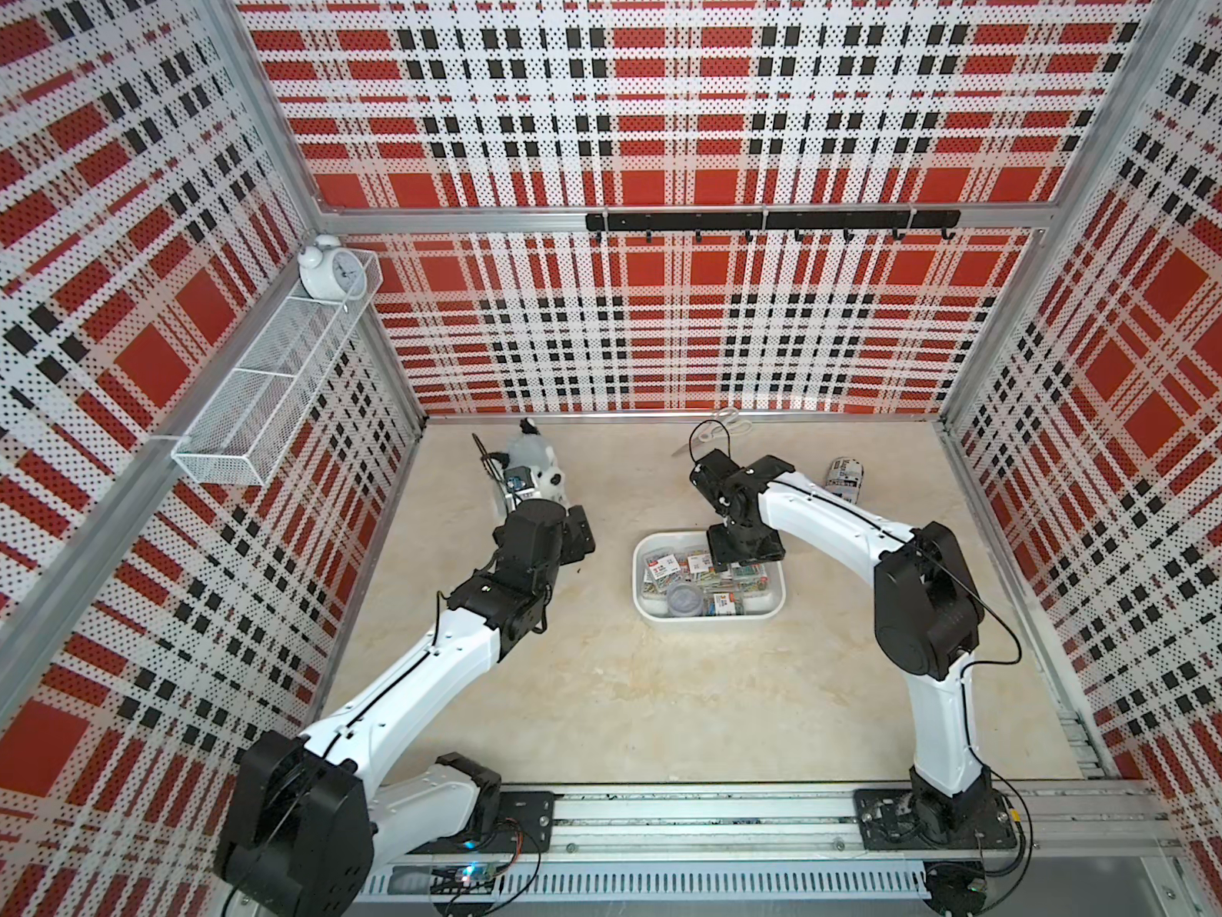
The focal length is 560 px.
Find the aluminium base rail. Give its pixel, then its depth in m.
(708, 848), 0.741 m
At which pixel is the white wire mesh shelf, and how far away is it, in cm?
(243, 437), 69.5 cm
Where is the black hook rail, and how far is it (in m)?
(745, 221), 0.904 m
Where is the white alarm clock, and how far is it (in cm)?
(327, 271), 81.1 cm
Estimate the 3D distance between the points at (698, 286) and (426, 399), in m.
0.640
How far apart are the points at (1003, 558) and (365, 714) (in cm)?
107.9
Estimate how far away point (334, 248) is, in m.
0.839
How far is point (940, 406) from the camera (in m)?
1.261
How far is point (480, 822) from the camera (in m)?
0.658
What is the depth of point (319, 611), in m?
0.934
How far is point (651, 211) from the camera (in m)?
0.913
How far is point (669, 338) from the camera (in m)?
1.152
